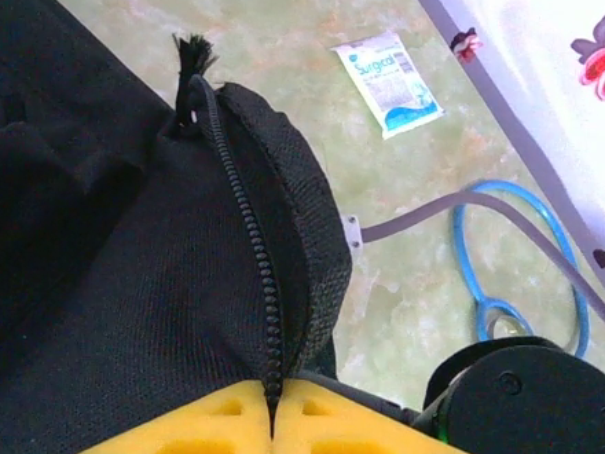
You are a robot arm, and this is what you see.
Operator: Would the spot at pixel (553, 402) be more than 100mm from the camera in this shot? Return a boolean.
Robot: True
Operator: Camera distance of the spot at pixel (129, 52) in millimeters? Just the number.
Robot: 412
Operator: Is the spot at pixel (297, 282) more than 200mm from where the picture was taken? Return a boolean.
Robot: False
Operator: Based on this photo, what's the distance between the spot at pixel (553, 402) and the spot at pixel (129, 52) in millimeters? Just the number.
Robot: 379
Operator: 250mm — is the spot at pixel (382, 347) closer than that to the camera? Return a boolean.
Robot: False
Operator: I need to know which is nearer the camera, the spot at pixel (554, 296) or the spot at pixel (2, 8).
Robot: spot at pixel (2, 8)
